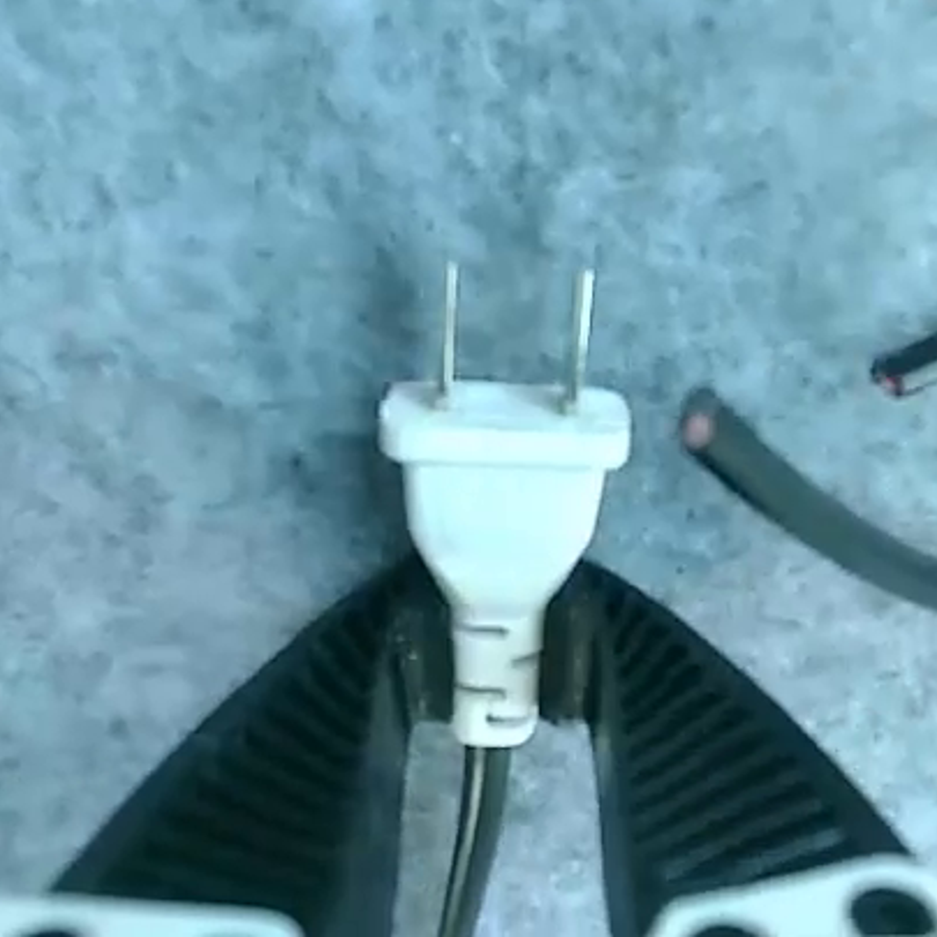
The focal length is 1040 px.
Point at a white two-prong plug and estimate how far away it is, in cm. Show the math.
Location: (507, 461)
Endpoints: (407, 524), (607, 473)
Span in the image = sqrt((607 - 407)**2 + (524 - 473)**2) = 206 px
Actual span ~ 2.1 cm
Depth = focal length * actual span / span in the image = 1040 * 2.1 / 206 = 10.6 cm
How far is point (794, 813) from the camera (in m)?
0.087
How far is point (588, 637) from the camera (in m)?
0.112
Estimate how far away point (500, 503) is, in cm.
10.6
